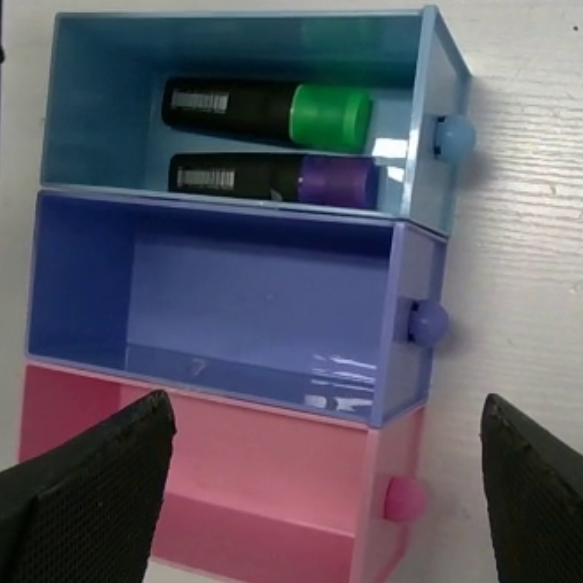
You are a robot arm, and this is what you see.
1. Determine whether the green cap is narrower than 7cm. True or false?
true
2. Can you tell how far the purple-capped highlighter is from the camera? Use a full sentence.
Judging by eye, the purple-capped highlighter is 31.0cm from the camera.
